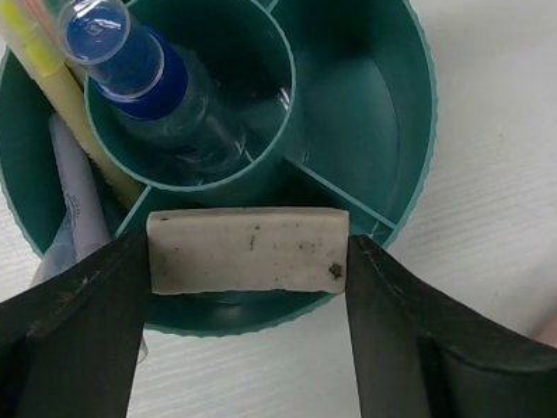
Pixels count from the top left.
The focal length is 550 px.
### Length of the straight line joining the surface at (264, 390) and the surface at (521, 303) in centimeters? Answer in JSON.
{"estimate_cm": 12.5}

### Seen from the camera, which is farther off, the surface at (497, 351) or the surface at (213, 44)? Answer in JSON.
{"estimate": "surface at (213, 44)"}

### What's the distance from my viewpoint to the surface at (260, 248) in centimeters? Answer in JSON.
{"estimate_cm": 14.1}

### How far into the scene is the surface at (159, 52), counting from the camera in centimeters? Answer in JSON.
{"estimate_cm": 13.4}

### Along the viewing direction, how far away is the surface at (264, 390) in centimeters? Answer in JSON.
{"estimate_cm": 26.2}

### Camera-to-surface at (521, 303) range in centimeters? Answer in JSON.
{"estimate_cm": 25.5}

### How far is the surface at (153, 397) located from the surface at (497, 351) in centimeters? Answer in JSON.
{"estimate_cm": 22.4}

